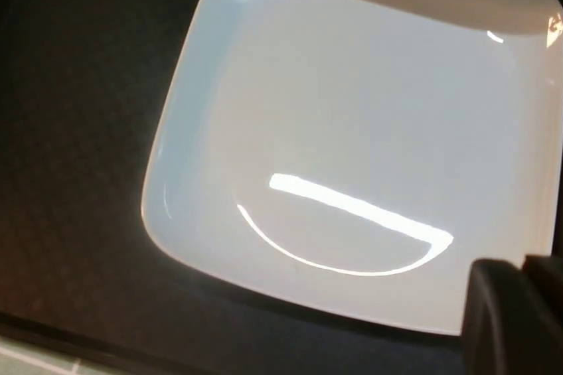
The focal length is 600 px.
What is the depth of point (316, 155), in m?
0.379
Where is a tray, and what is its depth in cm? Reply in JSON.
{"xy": [8, 125], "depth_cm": 37.7}
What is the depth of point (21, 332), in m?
0.334
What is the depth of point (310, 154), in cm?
37.9
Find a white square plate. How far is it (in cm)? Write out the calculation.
Pixel: (354, 170)
Edges: (170, 91), (558, 174)
Apparent size = √((558 − 170)² + (174 − 91)²) = 397 px
Actual size ≈ 24.8 cm
Distance from the camera = focal length × actual size ÷ apparent size = 600 × 24.8 ÷ 397 = 37.5 cm
